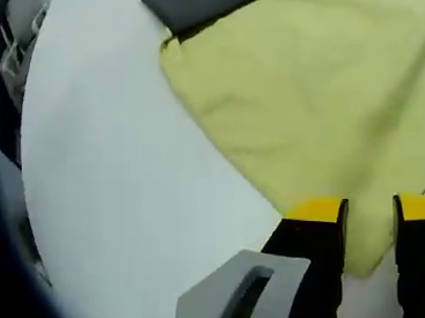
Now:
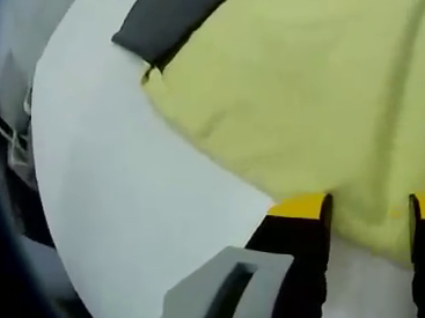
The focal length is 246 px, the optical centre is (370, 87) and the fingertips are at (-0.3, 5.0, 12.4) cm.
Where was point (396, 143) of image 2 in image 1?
[379, 165]
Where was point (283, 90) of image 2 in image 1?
[289, 96]
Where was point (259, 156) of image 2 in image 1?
[254, 149]
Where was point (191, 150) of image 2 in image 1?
[190, 124]
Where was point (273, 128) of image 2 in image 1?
[273, 127]
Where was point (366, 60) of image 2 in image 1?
[370, 88]
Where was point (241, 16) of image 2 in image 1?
[268, 18]
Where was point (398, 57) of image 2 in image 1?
[398, 92]
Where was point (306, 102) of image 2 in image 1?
[307, 111]
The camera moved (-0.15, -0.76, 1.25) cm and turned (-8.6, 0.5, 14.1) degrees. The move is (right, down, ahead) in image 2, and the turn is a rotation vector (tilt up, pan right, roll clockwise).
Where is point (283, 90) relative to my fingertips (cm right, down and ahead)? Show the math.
Match in image 1: (289, 96)
Lens distortion: small
Without the rotation = (289, 96) rotated by (8.6, -0.5, -14.1) degrees = (287, 79)
Disparity in y = 79 - 90 = -11 px
Pixels from centre = 79 - 87 = -8 px
Depth = (focal length × move down - pixels from centre × move ahead) / disparity = (246 × (-0.76) - (-8) × 1.25) / (-11) = (-186.96 - (-10)) / (-11) = -176.96 / (-11) = 16.1 cm
Right of the camera ≈ -6.0 cm
Down from the camera ≈ 0.2 cm
From the fingertips = (right, down, depth) - fingertips = (-6.0, 0.2, 16.1) - (-0.3, 5.0, 12.4) = (-5.7, -4.8, 3.7) cm
Between the fingers? no
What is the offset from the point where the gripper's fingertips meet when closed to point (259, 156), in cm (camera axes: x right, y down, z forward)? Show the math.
Match in image 1: (254, 149)
Lens distortion: too large to triangulate
Depth by eye ≈ 13.1 cm
Right of the camera ≈ -6.5 cm
Down from the camera ≈ 4.1 cm
From the fingertips = (right, down, depth) - fingertips = (-6.5, 4.1, 13.1) - (-0.3, 5.0, 12.4) = (-6.2, -0.9, 0.7) cm
Between the fingers? no
